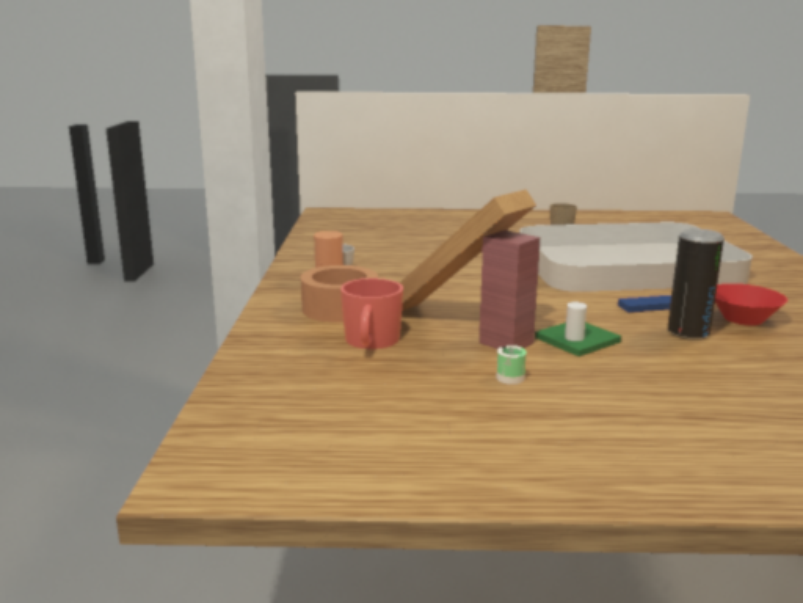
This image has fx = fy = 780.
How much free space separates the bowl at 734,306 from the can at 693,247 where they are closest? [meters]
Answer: About 0.03 metres.
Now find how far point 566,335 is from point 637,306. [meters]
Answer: About 0.17 metres.
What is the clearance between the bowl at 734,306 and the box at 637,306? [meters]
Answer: About 0.04 metres.
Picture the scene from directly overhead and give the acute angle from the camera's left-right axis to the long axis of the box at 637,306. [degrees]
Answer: About 12 deg.
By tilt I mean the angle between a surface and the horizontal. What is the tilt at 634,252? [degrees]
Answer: About 1 deg.
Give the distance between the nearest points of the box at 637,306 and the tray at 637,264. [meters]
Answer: About 0.06 metres.
